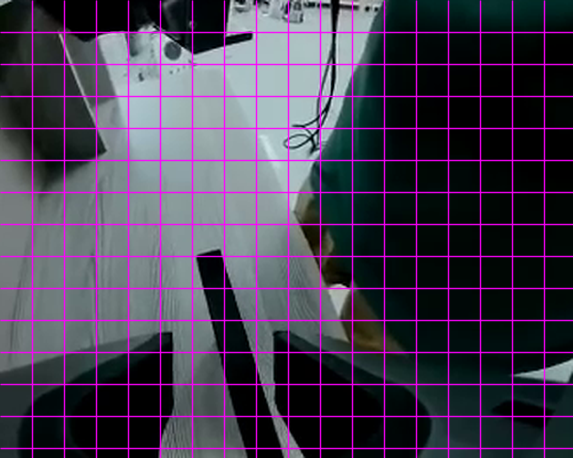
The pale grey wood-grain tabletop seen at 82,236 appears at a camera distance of 324 millimetres.
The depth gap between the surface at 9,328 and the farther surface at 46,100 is 76 millimetres.
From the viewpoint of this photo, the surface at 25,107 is 289 millimetres away.
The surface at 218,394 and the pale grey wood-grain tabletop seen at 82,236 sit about 303 millimetres from each other.
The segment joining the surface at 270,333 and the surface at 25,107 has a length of 554 millimetres.
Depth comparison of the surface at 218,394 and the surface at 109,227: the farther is the surface at 109,227.
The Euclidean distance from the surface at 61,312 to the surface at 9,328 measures 92 millimetres.
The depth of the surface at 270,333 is 309 millimetres.
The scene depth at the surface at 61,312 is 261 millimetres.
